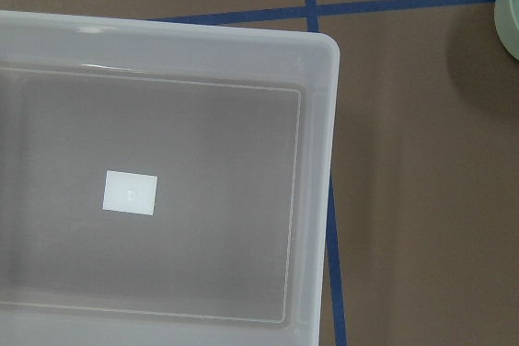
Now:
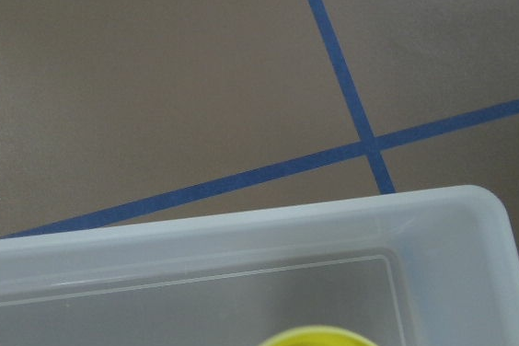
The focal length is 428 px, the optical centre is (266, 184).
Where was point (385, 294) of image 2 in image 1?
[292, 115]
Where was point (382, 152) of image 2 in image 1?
[319, 17]
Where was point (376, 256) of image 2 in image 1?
[293, 89]
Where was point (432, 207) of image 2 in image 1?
[304, 46]
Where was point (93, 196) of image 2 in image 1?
[109, 11]
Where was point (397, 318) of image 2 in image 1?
[295, 132]
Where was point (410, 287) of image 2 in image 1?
[309, 113]
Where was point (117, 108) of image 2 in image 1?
out of view
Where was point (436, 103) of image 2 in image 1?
out of view
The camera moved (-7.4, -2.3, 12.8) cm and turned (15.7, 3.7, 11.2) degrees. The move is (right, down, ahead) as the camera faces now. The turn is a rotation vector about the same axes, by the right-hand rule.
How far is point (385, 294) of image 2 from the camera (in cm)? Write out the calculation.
Match in image 1: (292, 115)
Lens distortion: small
Without the rotation = (292, 115) rotated by (-15.7, -3.7, -11.2) degrees = (262, 231)
Disparity in x = 262 - 385 = -123 px
Pixels from centre = 262 - 266 = -4 px
Depth = (focal length * move right - pixels from centre * move ahead) / disparity = (428 * (-7.4) - (-4) * 12.8) / (-123) = (-3167.2 - (-51.2)) / (-123) = -3116 / (-123) = 25.3 cm
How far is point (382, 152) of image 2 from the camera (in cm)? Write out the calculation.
Match in image 1: (319, 17)
Lens distortion: small
Without the rotation = (319, 17) rotated by (-15.7, -3.7, -11.2) degrees = (268, 138)
Disparity in x = 268 - 382 = -114 px
Pixels from centre = 268 - 266 = 2 px
Depth = (focal length * move right - pixels from centre * move ahead) / disparity = (428 * (-7.4) - 2 * 12.8) / (-114) = (-3167.2 - 25.6) / (-114) = -3192.8 / (-114) = 28.0 cm
